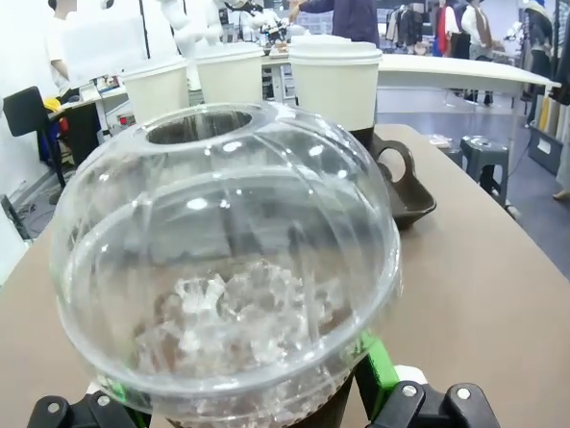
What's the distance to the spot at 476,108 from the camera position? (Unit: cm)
Its depth is about 400.6 centimetres.
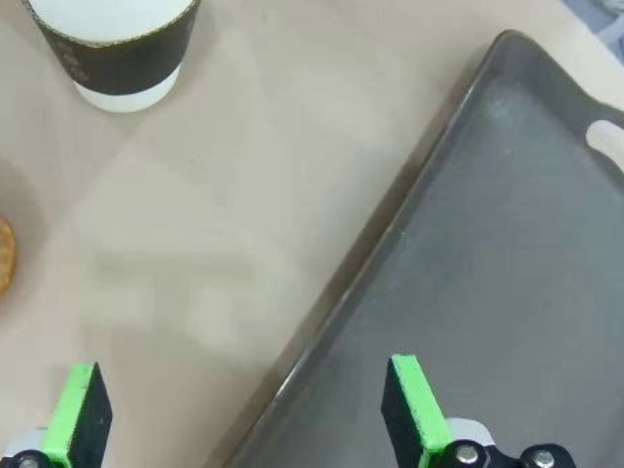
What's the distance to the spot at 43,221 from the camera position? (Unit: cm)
Its depth is about 22.4 centimetres.
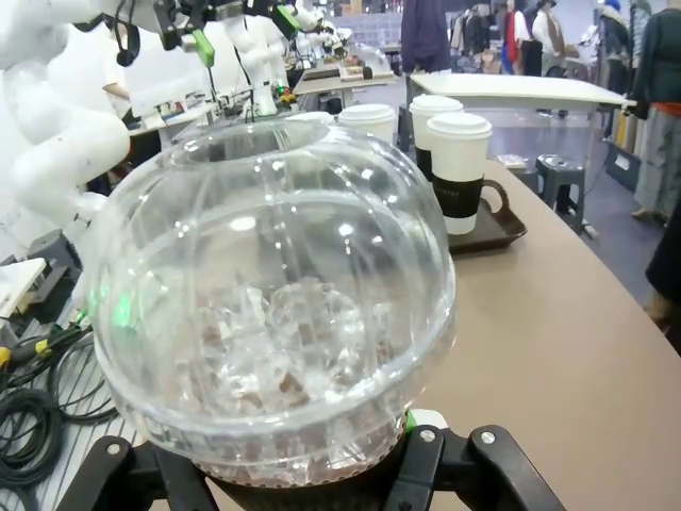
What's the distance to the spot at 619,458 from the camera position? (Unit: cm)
Its depth is about 24.3 centimetres.
